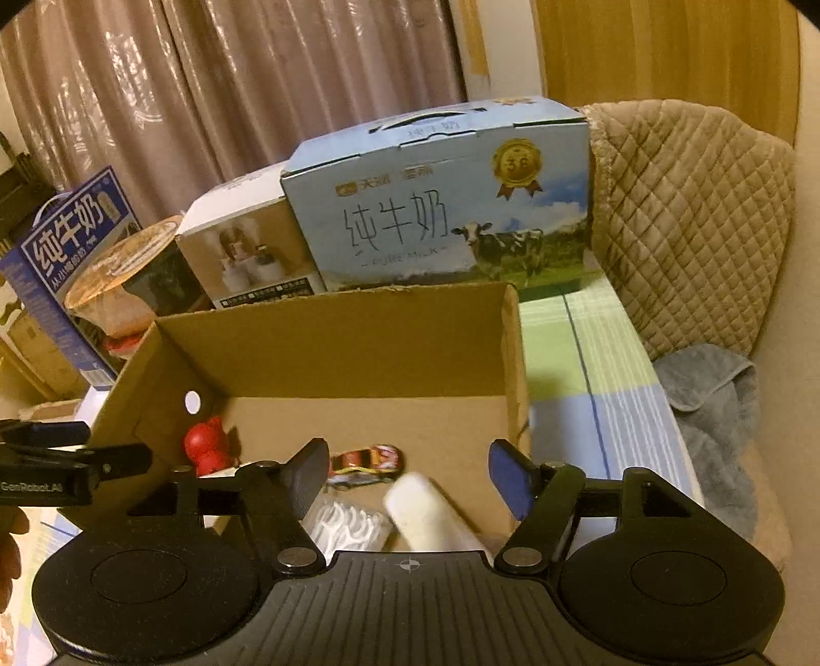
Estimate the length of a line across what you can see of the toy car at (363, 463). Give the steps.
Physical size: about 3.0 cm
Edges: (361, 449), (366, 484)
Apparent size = sqrt((366 - 361)^2 + (484 - 449)^2) = 35 px
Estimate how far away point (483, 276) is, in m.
0.383
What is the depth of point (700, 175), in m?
0.355
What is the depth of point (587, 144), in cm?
27.7
